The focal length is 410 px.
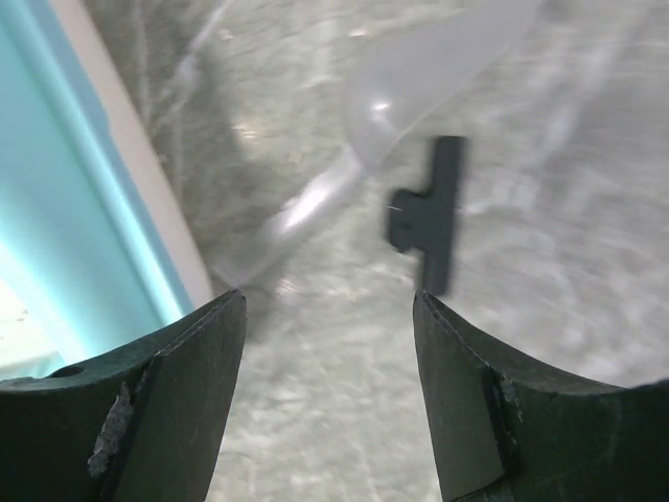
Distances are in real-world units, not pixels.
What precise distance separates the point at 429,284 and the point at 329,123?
118 millimetres

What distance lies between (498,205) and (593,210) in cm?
5.9

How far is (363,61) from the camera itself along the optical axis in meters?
0.235

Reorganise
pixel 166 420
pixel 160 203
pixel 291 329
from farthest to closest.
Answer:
pixel 291 329
pixel 160 203
pixel 166 420

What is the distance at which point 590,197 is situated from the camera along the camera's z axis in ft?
0.822

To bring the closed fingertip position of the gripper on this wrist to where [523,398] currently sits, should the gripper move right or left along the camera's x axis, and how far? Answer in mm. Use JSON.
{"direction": "right", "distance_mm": 32}

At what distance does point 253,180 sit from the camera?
0.257 metres

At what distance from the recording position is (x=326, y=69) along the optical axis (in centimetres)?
23.7

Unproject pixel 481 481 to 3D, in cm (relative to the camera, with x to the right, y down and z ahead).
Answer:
(2.6, 4.4, 7.7)

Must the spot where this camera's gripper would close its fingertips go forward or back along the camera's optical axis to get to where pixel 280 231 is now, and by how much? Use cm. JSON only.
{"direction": "forward", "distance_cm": 11.6}

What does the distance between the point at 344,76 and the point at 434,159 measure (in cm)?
7.1

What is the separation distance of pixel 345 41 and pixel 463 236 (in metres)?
0.137

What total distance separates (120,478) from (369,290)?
0.692 feet

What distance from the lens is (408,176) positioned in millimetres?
252

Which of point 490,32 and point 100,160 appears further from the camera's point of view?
point 490,32

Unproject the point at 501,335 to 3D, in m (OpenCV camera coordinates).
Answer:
(0.108, 0.059, 0.278)

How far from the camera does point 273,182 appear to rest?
0.257m

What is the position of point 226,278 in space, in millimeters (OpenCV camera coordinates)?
(-78, 20, 276)

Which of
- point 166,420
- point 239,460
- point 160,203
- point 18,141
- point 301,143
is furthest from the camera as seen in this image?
point 239,460

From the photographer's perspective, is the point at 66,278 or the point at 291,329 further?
the point at 291,329

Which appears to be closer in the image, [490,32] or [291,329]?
[490,32]

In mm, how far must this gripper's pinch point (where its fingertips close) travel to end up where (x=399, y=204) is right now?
118

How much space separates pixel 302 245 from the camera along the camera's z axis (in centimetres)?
26.7

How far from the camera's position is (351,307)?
27.8 cm

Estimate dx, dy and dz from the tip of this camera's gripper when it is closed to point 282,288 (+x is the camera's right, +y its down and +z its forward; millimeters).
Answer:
(-34, 8, 127)

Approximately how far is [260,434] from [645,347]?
0.918 feet

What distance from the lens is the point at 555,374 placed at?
0.076m
